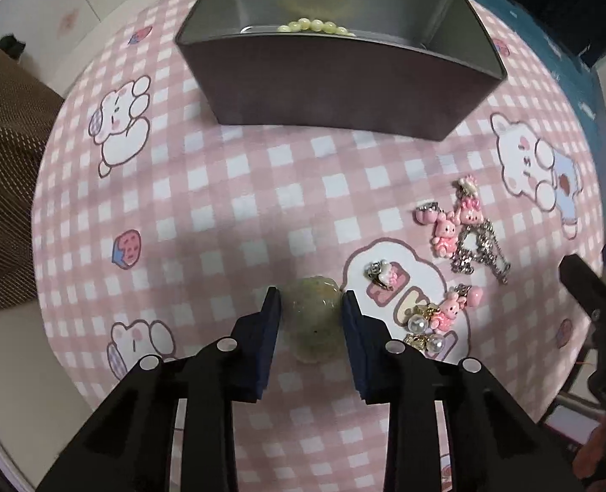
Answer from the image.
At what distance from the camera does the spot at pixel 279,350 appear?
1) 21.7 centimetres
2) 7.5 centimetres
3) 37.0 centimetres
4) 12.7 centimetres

4) 12.7 centimetres

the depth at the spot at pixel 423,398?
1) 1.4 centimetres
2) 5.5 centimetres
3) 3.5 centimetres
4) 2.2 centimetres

2) 5.5 centimetres

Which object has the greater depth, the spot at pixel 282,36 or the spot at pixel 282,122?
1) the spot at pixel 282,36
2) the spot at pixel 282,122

2) the spot at pixel 282,122

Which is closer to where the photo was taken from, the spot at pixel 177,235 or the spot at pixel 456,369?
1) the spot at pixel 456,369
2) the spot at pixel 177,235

1) the spot at pixel 456,369

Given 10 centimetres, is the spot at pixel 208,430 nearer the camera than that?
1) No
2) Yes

2) Yes

